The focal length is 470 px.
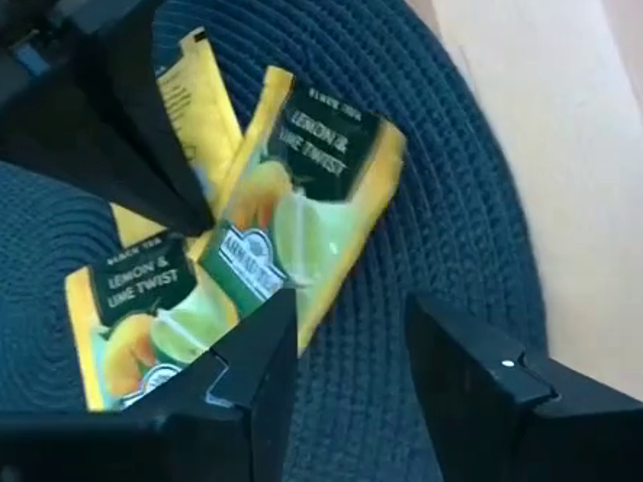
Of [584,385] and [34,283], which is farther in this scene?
[34,283]

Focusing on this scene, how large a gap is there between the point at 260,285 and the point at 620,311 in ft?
0.327

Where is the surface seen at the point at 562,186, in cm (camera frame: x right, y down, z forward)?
(6.7, -1.5, 13.2)

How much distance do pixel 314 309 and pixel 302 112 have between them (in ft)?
0.204

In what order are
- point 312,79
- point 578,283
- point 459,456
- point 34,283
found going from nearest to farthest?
1. point 459,456
2. point 578,283
3. point 312,79
4. point 34,283

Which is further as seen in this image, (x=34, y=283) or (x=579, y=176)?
(x=34, y=283)

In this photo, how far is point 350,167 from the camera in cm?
13.7

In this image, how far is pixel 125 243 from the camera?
0.610 feet

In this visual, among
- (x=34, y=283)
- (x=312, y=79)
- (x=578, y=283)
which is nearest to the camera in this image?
(x=578, y=283)

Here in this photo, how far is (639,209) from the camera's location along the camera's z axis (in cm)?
12.4

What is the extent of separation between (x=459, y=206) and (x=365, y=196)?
0.097 ft

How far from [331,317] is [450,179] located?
5.7cm

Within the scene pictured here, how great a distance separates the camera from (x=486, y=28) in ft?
0.477

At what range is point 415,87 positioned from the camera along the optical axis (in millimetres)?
151

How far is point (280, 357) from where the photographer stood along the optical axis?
7.8 centimetres

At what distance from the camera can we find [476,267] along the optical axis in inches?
5.38

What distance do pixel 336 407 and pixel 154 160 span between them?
0.316ft

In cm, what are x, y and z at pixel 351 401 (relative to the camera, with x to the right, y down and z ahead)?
(0.9, 4.9, 14.6)

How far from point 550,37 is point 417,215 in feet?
0.212

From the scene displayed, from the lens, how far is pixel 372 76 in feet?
0.515

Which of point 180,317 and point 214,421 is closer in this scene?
point 214,421

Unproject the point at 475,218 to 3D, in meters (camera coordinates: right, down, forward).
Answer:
(0.045, -0.007, 0.138)

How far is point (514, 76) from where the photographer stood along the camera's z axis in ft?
0.461
